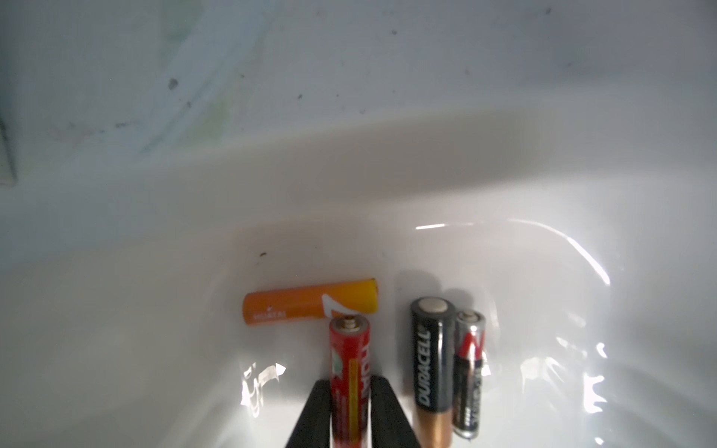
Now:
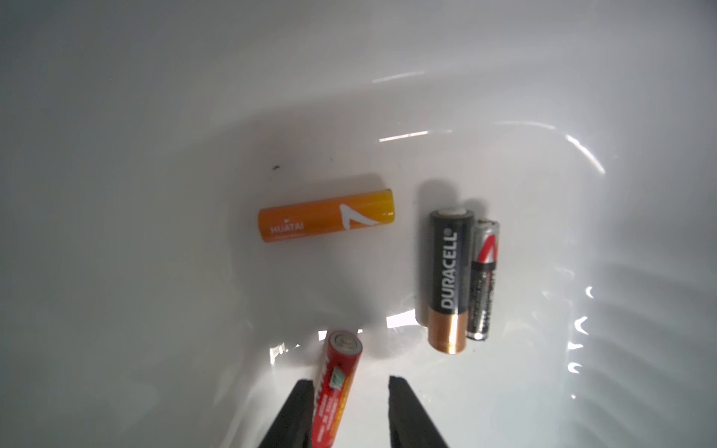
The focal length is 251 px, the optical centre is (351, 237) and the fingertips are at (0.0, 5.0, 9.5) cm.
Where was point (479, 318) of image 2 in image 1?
[464, 415]
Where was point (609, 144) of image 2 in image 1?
[613, 252]
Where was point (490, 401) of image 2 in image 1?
out of view
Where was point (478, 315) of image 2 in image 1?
[462, 412]
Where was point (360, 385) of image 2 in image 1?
out of view
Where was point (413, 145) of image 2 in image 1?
[401, 238]
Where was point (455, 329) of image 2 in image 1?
[438, 426]
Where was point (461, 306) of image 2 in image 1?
[440, 405]
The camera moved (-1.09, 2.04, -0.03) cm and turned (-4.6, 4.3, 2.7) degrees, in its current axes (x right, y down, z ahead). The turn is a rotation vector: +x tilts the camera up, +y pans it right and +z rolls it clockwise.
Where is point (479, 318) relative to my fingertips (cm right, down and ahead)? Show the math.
In image 1: (464, 415)
Lens distortion: small, but non-square pixels can throw off triangulation
Depth ≈ 9.2 cm
Right of the camera ≈ 4.7 cm
Down from the camera ≈ 2.8 cm
From the fingertips = (right, down, depth) − fingertips = (4.7, 2.8, 9.2) − (0.0, 5.0, 9.5) = (4.7, -2.2, -0.3) cm
Between the fingers? no
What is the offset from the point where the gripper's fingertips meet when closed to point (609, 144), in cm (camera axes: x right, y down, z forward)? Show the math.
In image 1: (613, 252)
Lens distortion: small, but non-square pixels can throw off triangulation
Depth ≈ 8.0 cm
Right of the camera ≈ 8.2 cm
Down from the camera ≈ -2.8 cm
From the fingertips = (right, down, depth) − fingertips = (8.2, -2.8, 8.0) − (0.0, 5.0, 9.5) = (8.2, -7.8, -1.5) cm
Between the fingers? no
